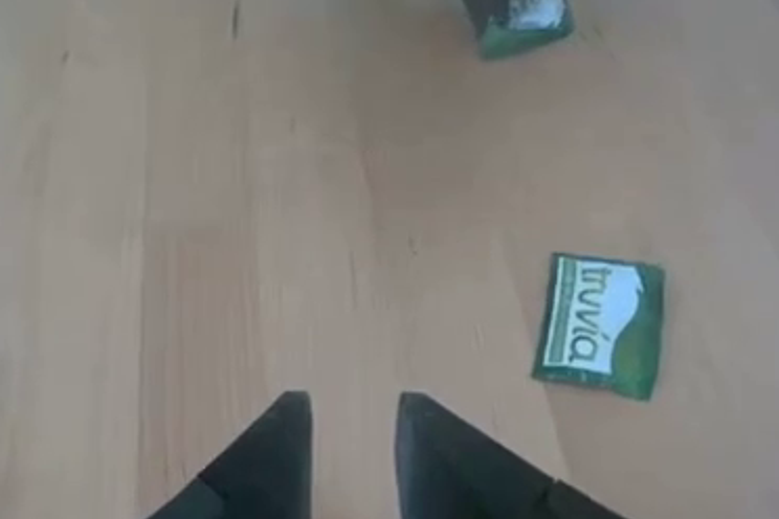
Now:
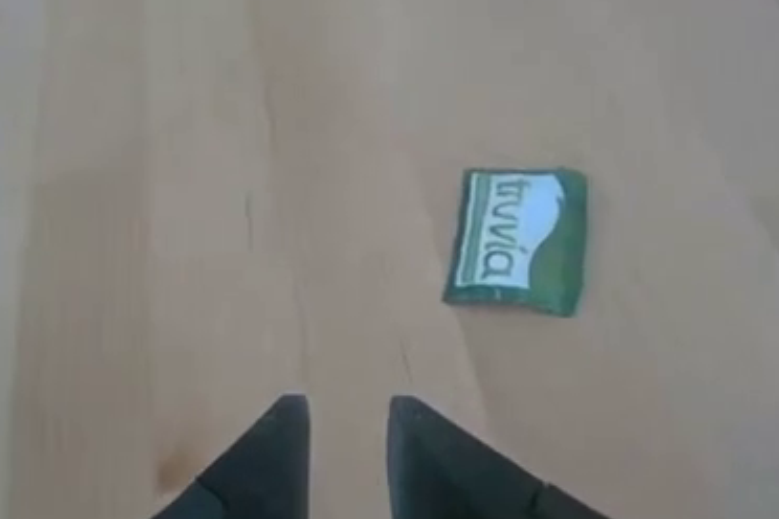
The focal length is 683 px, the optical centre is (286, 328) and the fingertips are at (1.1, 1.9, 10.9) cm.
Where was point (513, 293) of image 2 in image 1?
[597, 377]
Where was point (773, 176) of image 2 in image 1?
out of view
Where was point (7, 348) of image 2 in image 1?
[130, 384]
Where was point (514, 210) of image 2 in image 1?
[597, 297]
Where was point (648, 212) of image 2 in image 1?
[718, 309]
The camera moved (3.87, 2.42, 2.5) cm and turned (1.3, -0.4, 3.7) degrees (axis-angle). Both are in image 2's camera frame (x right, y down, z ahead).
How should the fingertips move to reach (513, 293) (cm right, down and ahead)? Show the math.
Same point in image 1: (597, 377)
Lens distortion: small
Corrected for the turn = (597, 377) rotated by (-1.3, 0.4, -3.7) degrees = (606, 372)
Parallax in x = 606 − 513 = 93 px
Pixels from centre = 606 − 286 = 320 px
Depth = (focal length × move right − pixels from centre × move ahead) / parallax = (683 × 3.87 − 320 × 2.5) / 93 = (2643.21 − 800) / 93 = 1843.21 / 93 = 19.8 cm
Right of the camera = (x − centre x) × depth / focal length = (513 − 286) × 19.8 / 683 = 6.6 cm
Down from the camera = (y − centre y) × depth / focal length = (293 − 328) × 19.8 / 683 = -1.0 cm
Offset = (right, down, depth) − fingertips = (6.6, -1.0, 19.8) − (1.1, 1.9, 10.9) = (5.5, -2.9, 8.9) cm
Is that point where the fingertips would close? no
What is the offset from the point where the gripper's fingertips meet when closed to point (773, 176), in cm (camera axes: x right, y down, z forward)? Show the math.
Same point in image 1: out of view, so can't triangulate
Depth ≈ 20.5 cm
Right of the camera ≈ 14.9 cm
Down from the camera ≈ -4.6 cm
Offset = (right, down, depth) − fingertips = (14.9, -4.6, 20.5) − (1.1, 1.9, 10.9) = (13.8, -6.5, 9.6) cm
Is that point where the fingertips would close? no
